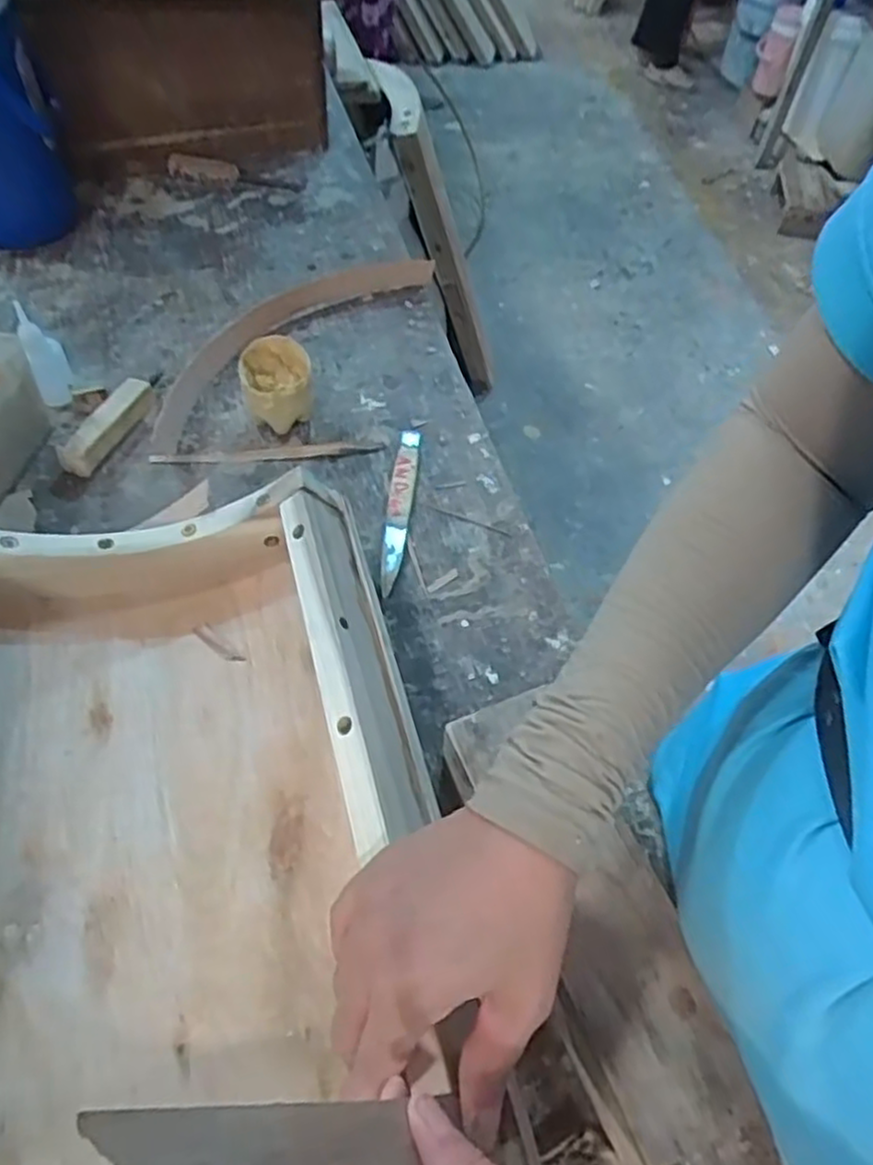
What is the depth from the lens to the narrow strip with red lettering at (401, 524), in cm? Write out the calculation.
Opposite edges: (411, 430), (384, 599)
Physical span across the view ≈ 13.1 cm
Span in the image = √((411 - 384)² + (599 - 430)²) = 171 px
Focal length ≈ 730 px
Distance = focal length × physical span / span in the image = 730 × 13.1 / 171 = 55.9 cm
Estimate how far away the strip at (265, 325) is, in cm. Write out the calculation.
Opposite edges: (152, 456), (430, 260)
Physical span across the view ≈ 30.4 cm
Span in the image = √((430 - 152)² + (456 - 260)²) = 340 px
Distance = focal length × physical span / span in the image = 730 × 30.4 / 340 = 65.3 cm
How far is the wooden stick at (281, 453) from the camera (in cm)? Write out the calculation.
Opposite edges: (150, 462), (386, 447)
Physical span across the view ≈ 19.0 cm
Span in the image = √((386 - 150)² + (462 - 447)²) = 236 px
Distance = focal length × physical span / span in the image = 730 × 19.0 / 236 = 58.8 cm
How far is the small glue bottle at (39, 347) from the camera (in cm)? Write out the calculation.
Opposite edges: (17, 301), (59, 408)
Physical span across the view ≈ 9.1 cm
Span in the image = √((59 - 17)² + (408 - 301)²) = 115 px
Distance = focal length × physical span / span in the image = 730 × 9.1 / 115 = 57.8 cm
